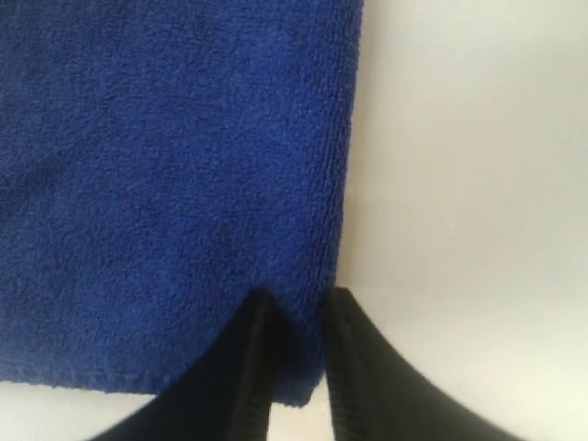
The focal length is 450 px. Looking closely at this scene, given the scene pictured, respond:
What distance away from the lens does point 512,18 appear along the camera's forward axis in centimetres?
13.3

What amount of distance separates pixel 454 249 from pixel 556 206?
0.032m

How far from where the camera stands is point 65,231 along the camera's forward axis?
125 mm

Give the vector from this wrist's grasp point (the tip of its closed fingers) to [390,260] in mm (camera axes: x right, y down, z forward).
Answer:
(27, -14, 14)

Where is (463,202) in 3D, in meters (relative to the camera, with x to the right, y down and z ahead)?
(0.050, 0.001, 0.134)

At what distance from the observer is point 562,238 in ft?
0.439

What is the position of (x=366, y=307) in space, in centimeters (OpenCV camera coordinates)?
(2.2, 3.2, 13.4)

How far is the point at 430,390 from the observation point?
72mm

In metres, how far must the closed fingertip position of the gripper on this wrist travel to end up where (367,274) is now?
0.027

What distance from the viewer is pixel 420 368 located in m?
0.134

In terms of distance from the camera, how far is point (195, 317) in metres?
0.119

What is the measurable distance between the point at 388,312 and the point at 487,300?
29 mm

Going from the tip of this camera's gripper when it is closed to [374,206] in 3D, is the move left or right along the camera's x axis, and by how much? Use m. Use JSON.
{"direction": "right", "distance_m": 0.023}

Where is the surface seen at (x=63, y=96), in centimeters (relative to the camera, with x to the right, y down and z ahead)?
(-6.4, -2.9, 12.7)

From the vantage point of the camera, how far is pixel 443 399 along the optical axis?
0.228 ft

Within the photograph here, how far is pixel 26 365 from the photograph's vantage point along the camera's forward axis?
122 mm

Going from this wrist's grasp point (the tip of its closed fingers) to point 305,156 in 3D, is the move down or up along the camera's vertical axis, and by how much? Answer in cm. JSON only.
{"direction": "up", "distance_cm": 4.3}

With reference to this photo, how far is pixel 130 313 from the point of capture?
12.1 cm

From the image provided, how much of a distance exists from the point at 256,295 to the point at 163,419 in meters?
0.046

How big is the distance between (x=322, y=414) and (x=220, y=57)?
107 millimetres

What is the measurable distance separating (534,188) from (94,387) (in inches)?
5.32

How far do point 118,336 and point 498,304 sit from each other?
107 millimetres
